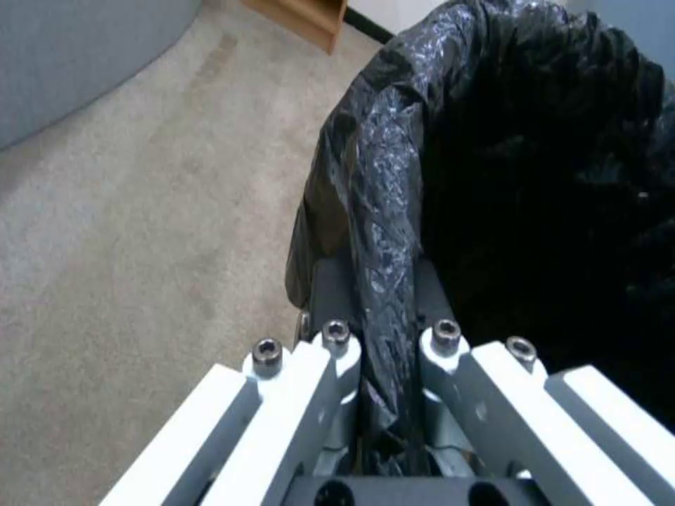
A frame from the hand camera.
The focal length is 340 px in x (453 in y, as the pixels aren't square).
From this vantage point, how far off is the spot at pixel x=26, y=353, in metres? Looks like 0.399 metres.
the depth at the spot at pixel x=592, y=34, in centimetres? The spot at pixel x=592, y=34 sits about 15.1 centimetres away.
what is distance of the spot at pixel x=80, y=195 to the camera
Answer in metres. It's roughly 0.533 metres from the lens.
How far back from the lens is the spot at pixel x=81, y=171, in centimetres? The depth is 55.6 centimetres.
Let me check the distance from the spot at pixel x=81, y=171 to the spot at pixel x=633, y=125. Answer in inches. Close to 27.1 inches.
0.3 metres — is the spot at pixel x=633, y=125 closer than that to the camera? Yes
